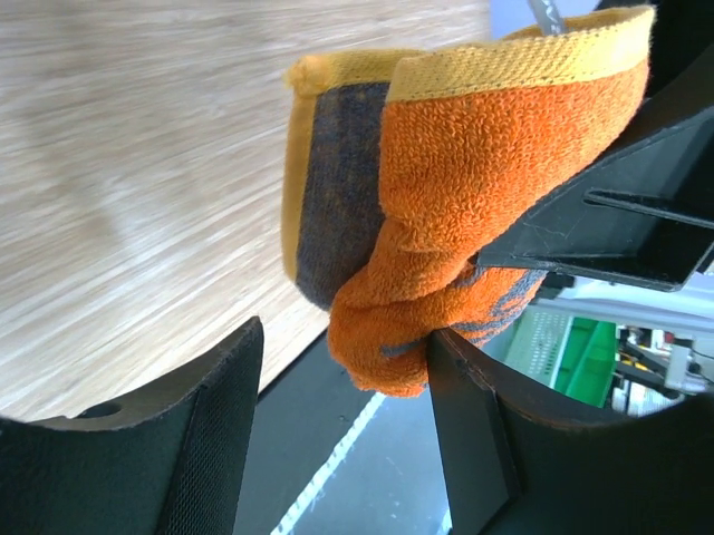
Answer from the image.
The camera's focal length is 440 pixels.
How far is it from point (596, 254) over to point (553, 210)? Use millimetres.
Approx. 31 mm
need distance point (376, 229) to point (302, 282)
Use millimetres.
Approx. 32 mm
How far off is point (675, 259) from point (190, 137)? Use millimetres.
Approx. 234 mm
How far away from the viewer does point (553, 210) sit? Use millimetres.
Approx. 122 mm
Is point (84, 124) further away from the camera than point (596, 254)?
Yes
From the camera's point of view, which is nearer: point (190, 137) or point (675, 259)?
Point (675, 259)
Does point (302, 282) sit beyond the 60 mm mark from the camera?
Yes
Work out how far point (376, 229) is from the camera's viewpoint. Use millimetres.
Approx. 129 mm
